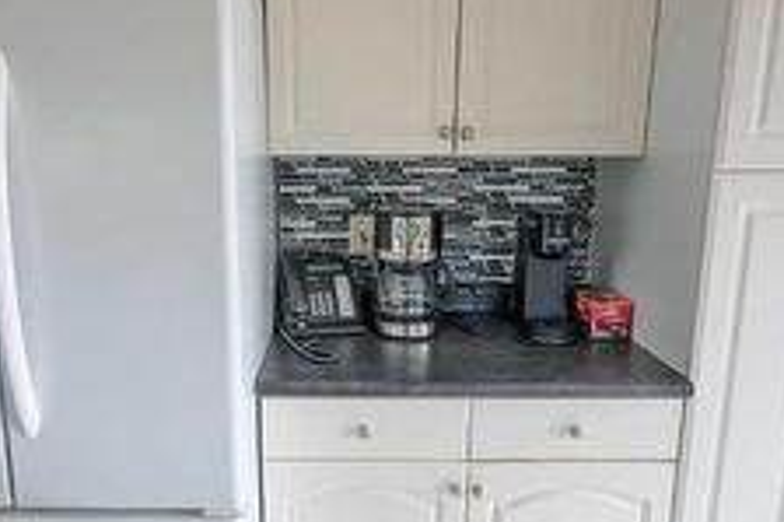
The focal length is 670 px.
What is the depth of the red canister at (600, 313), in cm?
168.0
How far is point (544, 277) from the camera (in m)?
1.738
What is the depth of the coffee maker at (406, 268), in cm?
170.9
